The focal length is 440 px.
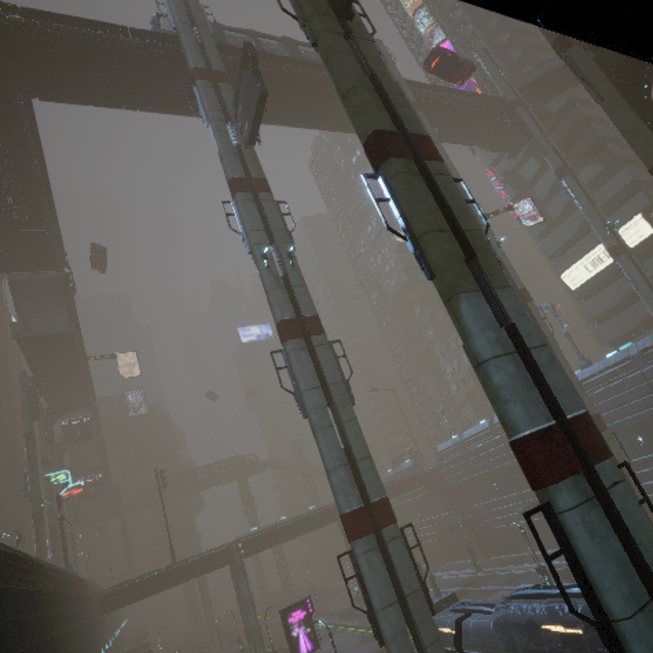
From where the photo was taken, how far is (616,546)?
817 cm

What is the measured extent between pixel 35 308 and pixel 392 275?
2075 inches

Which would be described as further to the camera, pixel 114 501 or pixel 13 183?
pixel 114 501

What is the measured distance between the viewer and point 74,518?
77.3 meters

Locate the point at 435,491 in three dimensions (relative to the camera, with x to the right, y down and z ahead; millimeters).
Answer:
(14741, 22218, 57332)

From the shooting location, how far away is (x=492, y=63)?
149 ft

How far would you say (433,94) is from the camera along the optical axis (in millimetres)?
41228

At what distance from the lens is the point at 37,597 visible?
17750 mm

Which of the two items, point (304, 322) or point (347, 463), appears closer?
point (347, 463)

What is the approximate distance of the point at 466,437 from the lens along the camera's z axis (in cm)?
5145

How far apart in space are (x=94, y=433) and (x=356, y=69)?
73160mm

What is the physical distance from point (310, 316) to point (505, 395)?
43.2ft

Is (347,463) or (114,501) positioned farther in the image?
(114,501)

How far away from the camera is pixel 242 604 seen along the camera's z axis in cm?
4423

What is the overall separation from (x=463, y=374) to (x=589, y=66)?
53106mm

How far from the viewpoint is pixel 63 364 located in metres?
55.4

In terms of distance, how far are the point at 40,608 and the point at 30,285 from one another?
120 ft

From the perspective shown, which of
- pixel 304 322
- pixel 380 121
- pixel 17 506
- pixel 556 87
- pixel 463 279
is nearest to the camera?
pixel 463 279

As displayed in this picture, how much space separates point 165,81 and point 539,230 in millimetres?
41972

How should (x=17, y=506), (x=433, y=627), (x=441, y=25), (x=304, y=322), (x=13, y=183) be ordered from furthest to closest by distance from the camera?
(x=17, y=506) → (x=441, y=25) → (x=13, y=183) → (x=304, y=322) → (x=433, y=627)

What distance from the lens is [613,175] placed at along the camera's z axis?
1758 inches

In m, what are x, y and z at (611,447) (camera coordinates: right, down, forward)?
(16.46, 7.00, 24.02)

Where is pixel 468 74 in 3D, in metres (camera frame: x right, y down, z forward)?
(10.73, -18.77, 32.99)
